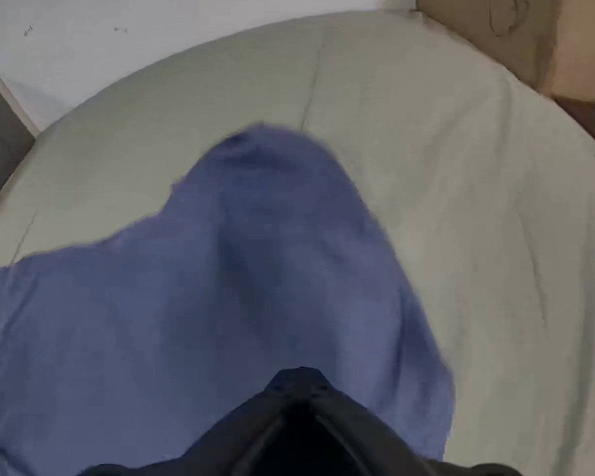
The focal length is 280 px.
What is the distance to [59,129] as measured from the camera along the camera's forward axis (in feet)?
2.23

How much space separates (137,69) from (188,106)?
59.2 centimetres

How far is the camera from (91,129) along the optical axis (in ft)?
1.75

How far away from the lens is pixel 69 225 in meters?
0.33

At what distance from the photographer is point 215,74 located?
493 mm

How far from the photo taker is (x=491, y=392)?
0.14m

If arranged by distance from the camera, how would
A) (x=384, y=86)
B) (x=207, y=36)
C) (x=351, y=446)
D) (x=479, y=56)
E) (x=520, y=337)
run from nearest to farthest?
(x=351, y=446)
(x=520, y=337)
(x=384, y=86)
(x=479, y=56)
(x=207, y=36)

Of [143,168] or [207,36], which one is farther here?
[207,36]

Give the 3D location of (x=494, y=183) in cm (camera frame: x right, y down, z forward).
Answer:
(18.9, -5.5, 22.6)

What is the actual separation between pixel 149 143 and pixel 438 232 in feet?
1.35

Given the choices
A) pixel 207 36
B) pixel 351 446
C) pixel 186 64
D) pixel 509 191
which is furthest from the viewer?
pixel 207 36

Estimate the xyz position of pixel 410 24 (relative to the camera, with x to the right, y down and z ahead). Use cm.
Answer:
(27.0, -52.1, 52.2)

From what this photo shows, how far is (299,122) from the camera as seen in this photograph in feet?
1.07

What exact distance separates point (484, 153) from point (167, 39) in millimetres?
922

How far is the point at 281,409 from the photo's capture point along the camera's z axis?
0.242 ft

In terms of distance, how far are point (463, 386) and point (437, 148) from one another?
0.22 m

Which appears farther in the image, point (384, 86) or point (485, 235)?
point (384, 86)

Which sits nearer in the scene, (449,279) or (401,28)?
(449,279)

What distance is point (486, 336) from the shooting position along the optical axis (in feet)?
0.52

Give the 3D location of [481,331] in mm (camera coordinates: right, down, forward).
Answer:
(127, 63, 161)

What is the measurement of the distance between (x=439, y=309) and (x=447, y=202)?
9.9 centimetres

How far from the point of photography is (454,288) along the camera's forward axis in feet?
0.60

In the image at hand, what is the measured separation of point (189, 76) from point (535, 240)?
2.174 ft
